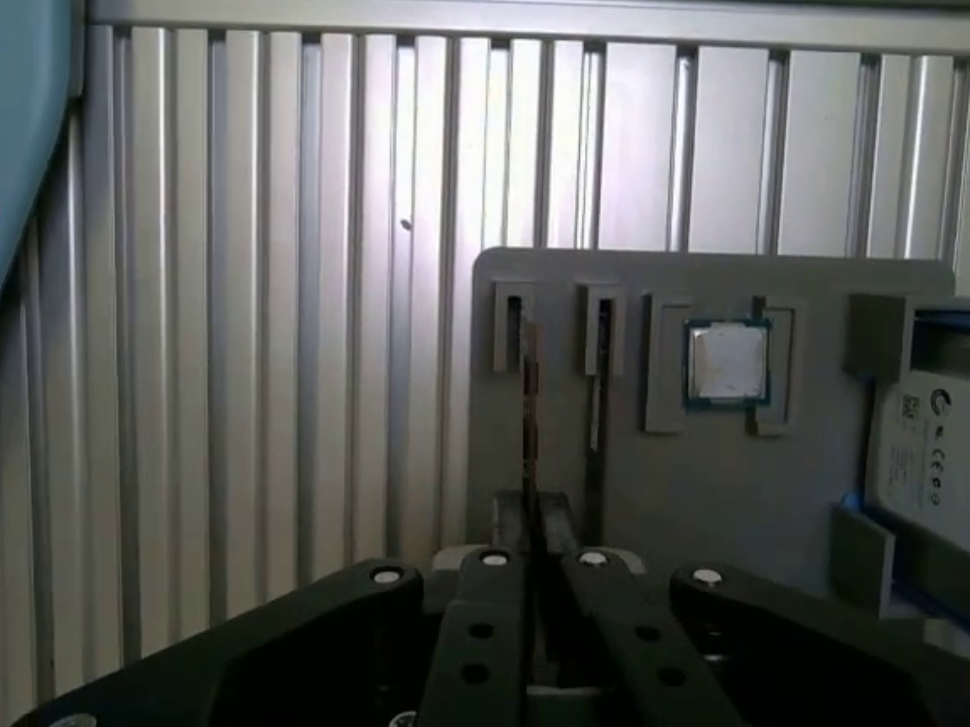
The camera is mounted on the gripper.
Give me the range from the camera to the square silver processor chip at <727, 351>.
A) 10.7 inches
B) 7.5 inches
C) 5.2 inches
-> A) 10.7 inches
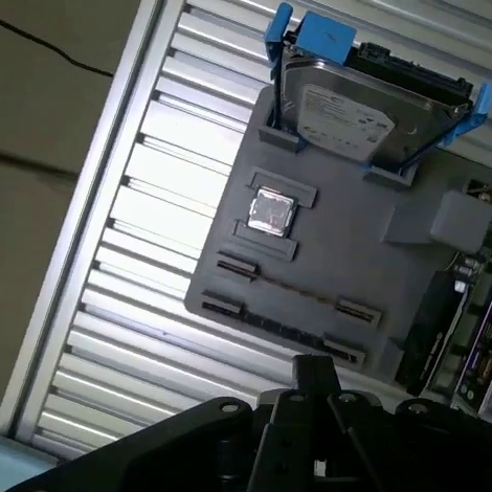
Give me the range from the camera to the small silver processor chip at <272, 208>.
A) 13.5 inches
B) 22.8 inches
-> A) 13.5 inches
